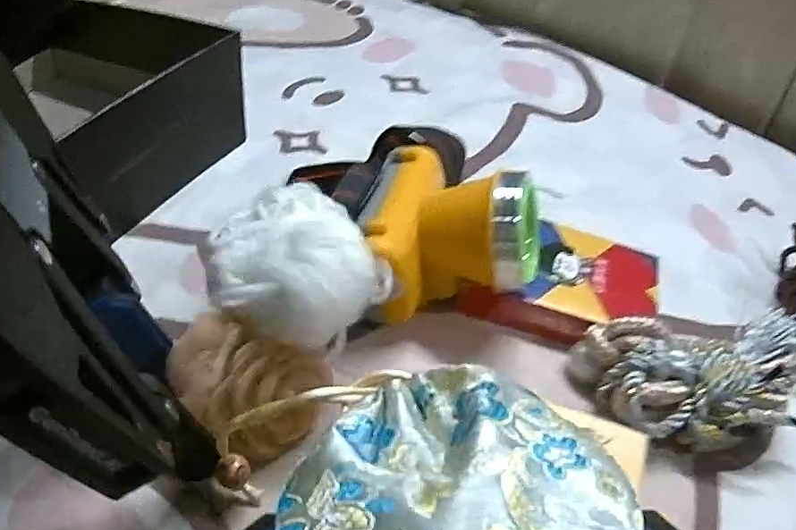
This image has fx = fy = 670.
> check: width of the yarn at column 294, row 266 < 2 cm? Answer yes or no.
No
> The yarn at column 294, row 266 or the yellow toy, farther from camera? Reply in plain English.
Between the yarn at column 294, row 266 and the yellow toy, the greater distance from the camera belongs to the yellow toy.
